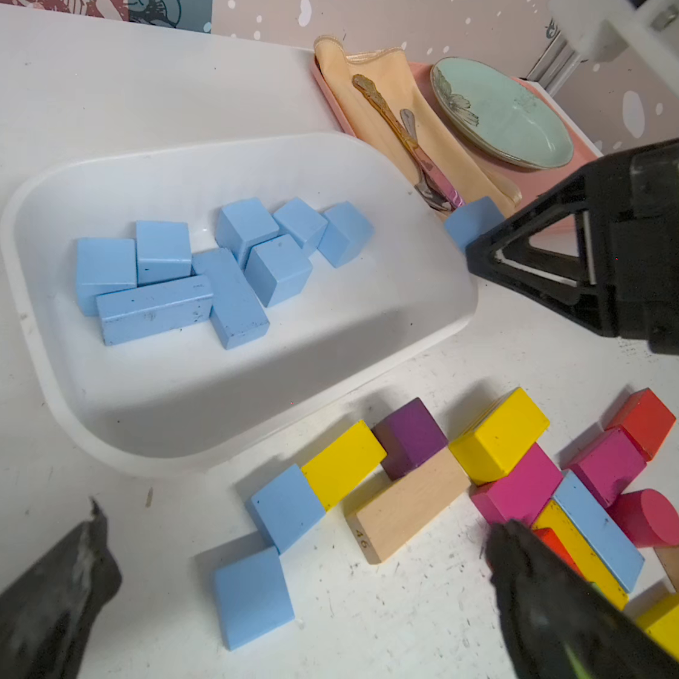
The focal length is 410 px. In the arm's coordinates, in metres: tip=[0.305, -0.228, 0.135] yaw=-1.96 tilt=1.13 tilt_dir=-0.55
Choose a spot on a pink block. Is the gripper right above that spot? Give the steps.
Pink block: at (514, 498)
Spot straight below the gripper: (218, 580)
Gap right in the picture ~ 0.171 m
Gap up in the picture ~ 0.041 m
Picture right, in the arm's axes = (cos(yaw), sin(yaw)) = (cos(-1.96), sin(-1.96)) = (-0.379, -0.925)
Picture up, in the arm's axes = (-sin(yaw), cos(yaw)) = (0.925, -0.379)
Move = gap right * picture right + gap up * picture up = 0.171 * (-0.379, -0.925) + 0.041 * (0.925, -0.379) = (-0.027, -0.174) m
New position = tip + move = (0.305, -0.228) + (-0.027, -0.174) = (0.278, -0.402) m
Distance to move = sqrt((-0.027)**2 + (-0.174)**2) = 0.176 m
Lined up (within 0.02 m)? 0.176 >= 0.02, so no
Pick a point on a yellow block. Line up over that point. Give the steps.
Yellow block: at (348, 460)
Spot straight below the gripper: (218, 580)
Gap right in the picture ~ 0.068 m
Gap up in the picture ~ 0.054 m
Picture right, in the arm's axes = (cos(yaw), sin(yaw)) = (cos(-1.96), sin(-1.96)) = (-0.379, -0.925)
Picture up, in the arm's axes = (-sin(yaw), cos(yaw)) = (0.925, -0.379)
Move = gap right * picture right + gap up * picture up = 0.068 * (-0.379, -0.925) + 0.054 * (0.925, -0.379) = (0.024, -0.083) m
New position = tip + move = (0.305, -0.228) + (0.024, -0.083) = (0.329, -0.311) m
Distance to move = sqrt(0.024**2 + (-0.083)**2) = 0.086 m
Lined up before moving (within 0.02 m)? 0.086 >= 0.02, so no
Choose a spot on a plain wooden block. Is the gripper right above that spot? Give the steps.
Plain wooden block: at (385, 523)
Spot straight below the gripper: (218, 580)
Gap right in the picture ~ 0.085 m
Gap up in the picture ~ 0.025 m
Picture right, in the arm's axes = (cos(yaw), sin(yaw)) = (cos(-1.96), sin(-1.96)) = (-0.379, -0.925)
Picture up, in the arm's axes = (-sin(yaw), cos(yaw)) = (0.925, -0.379)
Move = gap right * picture right + gap up * picture up = 0.085 * (-0.379, -0.925) + 0.025 * (0.925, -0.379) = (-0.009, -0.088) m
New position = tip + move = (0.305, -0.228) + (-0.009, -0.088) = (0.296, -0.316) m
Distance to move = sqrt((-0.009)**2 + (-0.088)**2) = 0.088 m
Lined up (within 0.02 m)? 0.088 >= 0.02, so no
